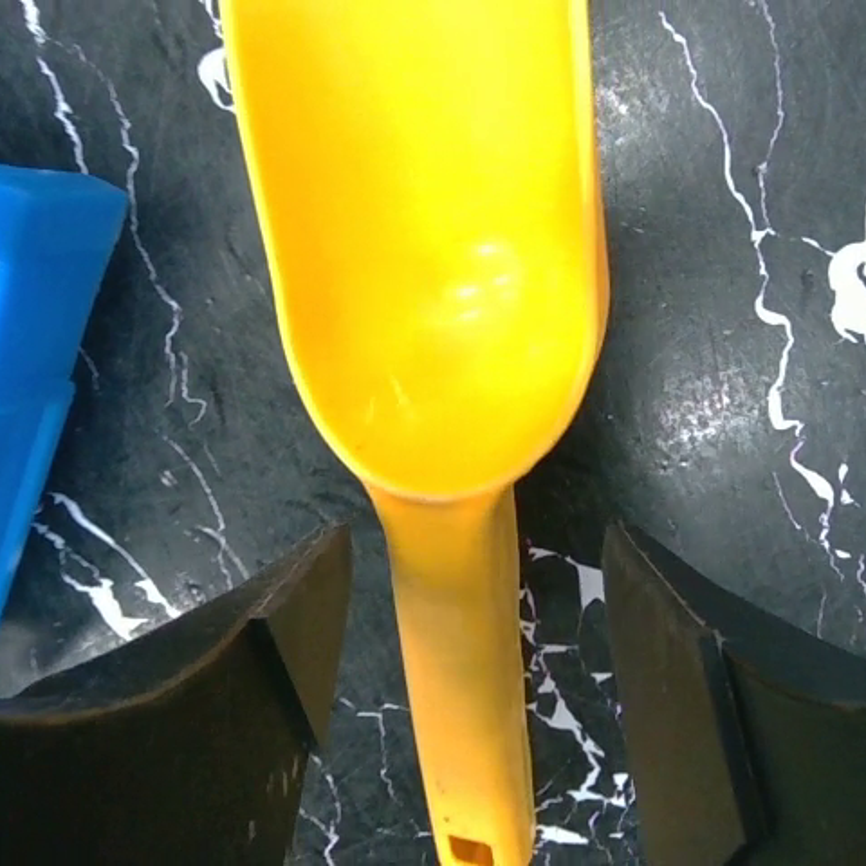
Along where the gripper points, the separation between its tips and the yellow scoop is four centimetres.
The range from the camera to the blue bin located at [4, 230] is twelve centimetres.
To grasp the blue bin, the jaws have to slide left.
